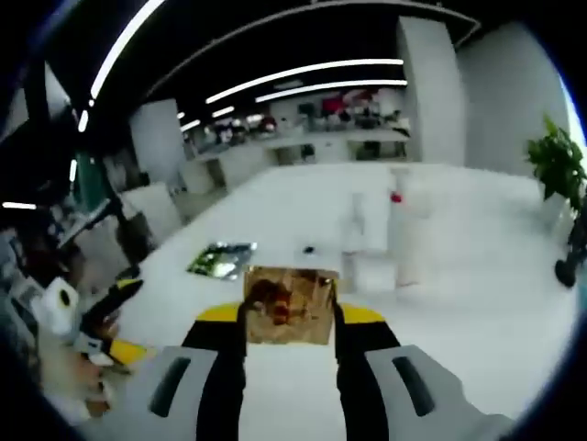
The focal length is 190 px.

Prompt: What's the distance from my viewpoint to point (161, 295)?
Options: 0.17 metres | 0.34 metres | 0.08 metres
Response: 0.34 metres

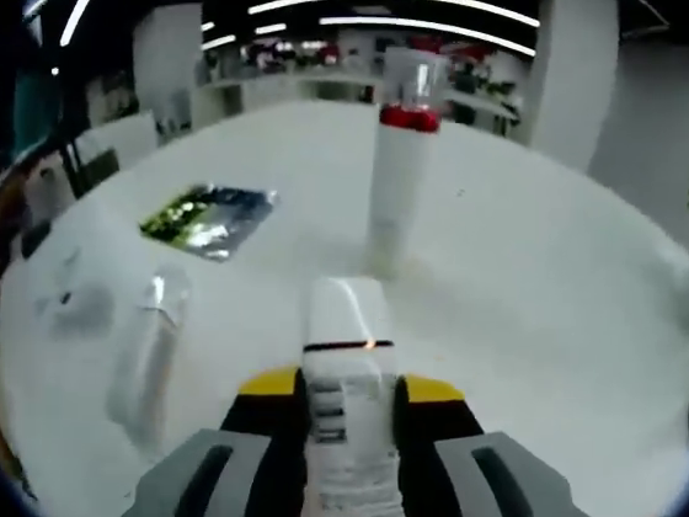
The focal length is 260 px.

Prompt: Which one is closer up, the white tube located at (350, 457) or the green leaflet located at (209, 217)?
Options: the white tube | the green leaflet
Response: the white tube

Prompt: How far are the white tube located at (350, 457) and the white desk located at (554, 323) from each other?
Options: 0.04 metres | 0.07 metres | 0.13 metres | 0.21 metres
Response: 0.21 metres

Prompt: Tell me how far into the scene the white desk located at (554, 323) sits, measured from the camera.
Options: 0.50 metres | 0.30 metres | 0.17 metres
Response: 0.17 metres

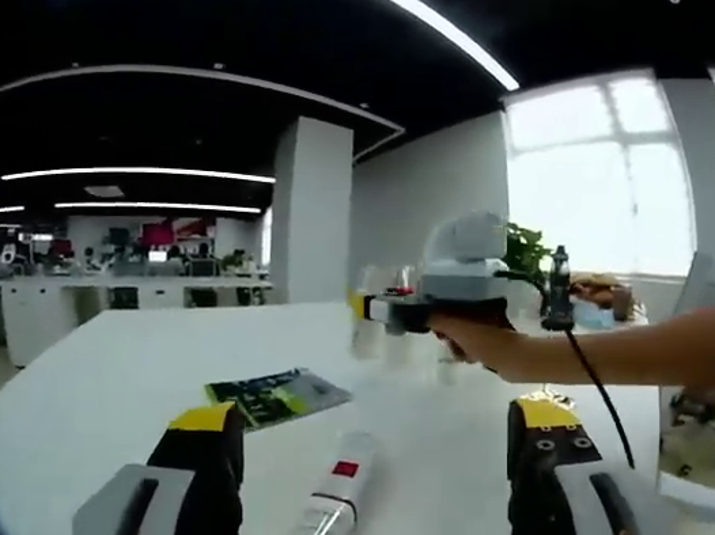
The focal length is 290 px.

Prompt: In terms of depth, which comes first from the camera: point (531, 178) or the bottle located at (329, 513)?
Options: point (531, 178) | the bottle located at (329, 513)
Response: the bottle located at (329, 513)

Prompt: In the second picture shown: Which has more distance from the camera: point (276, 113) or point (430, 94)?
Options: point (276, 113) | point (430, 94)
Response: point (276, 113)

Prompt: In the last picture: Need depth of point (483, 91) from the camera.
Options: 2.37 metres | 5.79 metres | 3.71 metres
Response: 2.37 metres

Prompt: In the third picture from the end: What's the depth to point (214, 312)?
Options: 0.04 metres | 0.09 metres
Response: 0.09 metres

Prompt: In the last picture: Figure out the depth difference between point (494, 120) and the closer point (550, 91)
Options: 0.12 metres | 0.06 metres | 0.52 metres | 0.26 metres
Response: 0.52 metres

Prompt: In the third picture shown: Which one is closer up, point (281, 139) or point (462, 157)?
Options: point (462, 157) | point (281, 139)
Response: point (462, 157)

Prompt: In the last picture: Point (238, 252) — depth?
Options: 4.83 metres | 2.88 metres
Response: 4.83 metres

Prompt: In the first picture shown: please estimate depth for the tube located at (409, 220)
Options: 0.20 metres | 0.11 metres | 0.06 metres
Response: 0.20 metres

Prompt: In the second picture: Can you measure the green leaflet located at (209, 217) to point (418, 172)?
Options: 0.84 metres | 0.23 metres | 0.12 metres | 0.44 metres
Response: 0.23 metres

